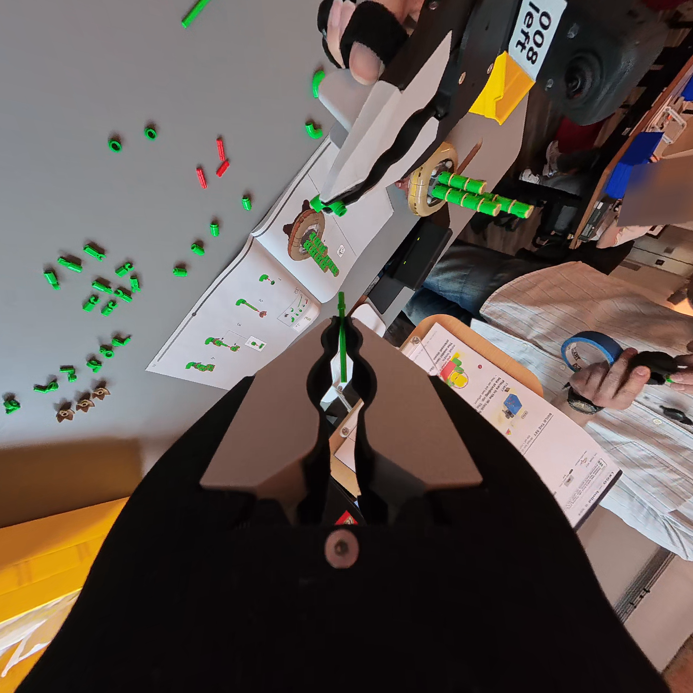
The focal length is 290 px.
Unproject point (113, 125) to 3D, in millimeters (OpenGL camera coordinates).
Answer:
(-169, 161, -211)

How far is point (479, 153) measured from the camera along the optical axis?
22.72 inches

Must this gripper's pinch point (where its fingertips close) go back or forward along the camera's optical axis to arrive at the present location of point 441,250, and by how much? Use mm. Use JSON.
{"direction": "forward", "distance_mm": 399}

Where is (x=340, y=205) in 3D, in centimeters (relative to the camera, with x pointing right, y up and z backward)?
(-0.3, 8.4, -17.2)

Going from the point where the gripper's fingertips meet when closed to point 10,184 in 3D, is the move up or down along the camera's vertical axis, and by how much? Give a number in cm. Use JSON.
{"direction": "up", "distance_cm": 9.4}

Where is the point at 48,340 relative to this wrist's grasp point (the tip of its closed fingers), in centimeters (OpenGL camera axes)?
(-25.6, -0.8, -9.8)

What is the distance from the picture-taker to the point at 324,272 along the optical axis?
1.429 ft

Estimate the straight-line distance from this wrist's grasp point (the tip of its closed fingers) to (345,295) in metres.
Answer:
0.373

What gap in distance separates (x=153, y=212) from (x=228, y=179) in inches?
2.97

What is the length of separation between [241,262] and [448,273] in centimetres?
63.0

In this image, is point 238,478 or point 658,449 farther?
point 658,449

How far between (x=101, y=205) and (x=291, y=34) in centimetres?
22.1

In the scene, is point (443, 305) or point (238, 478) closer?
point (238, 478)

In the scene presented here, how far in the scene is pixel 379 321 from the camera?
65.3cm

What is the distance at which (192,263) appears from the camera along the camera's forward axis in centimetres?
30.1

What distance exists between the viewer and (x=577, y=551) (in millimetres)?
53

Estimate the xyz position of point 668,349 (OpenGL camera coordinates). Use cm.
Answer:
(55.0, -0.5, -49.7)

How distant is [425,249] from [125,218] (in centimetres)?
46.8

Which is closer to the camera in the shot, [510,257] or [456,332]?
[456,332]

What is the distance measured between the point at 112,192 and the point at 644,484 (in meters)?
0.851

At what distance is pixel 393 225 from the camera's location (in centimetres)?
50.9

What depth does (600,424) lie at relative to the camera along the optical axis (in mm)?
539

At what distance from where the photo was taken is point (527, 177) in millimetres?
2429

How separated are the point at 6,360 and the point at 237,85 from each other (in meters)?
0.300

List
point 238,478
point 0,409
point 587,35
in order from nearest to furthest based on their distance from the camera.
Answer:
point 238,478, point 587,35, point 0,409

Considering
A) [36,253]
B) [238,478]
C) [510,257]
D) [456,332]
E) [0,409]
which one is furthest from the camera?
[510,257]

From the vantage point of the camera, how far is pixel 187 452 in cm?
7.1
